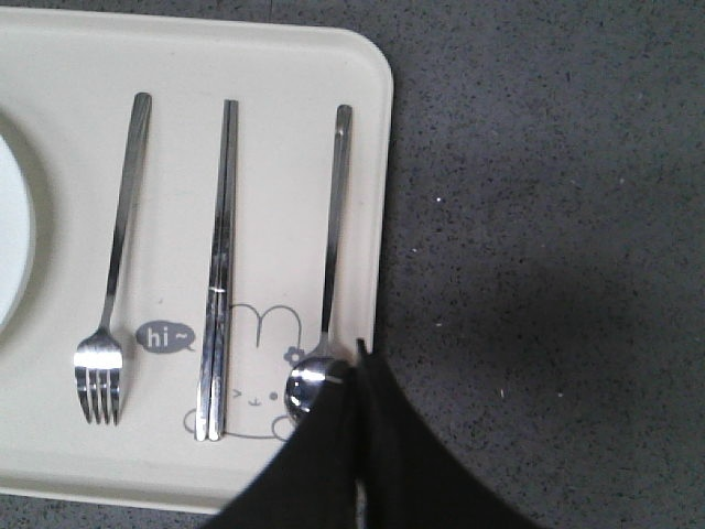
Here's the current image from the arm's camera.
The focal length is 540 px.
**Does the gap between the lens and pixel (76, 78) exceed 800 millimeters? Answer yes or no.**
No.

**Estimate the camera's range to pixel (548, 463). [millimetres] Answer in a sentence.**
Its depth is about 283 millimeters.

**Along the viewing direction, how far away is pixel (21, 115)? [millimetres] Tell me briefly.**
Around 315 millimeters.

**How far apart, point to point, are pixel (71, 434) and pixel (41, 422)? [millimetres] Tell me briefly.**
approx 18 millimeters

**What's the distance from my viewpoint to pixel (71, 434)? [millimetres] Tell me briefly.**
About 290 millimeters from the camera.

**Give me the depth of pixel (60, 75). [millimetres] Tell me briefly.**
Roughly 318 millimeters.

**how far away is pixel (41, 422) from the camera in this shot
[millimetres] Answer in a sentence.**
Its depth is about 291 millimeters.

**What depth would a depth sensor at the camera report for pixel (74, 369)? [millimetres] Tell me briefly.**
About 294 millimeters.

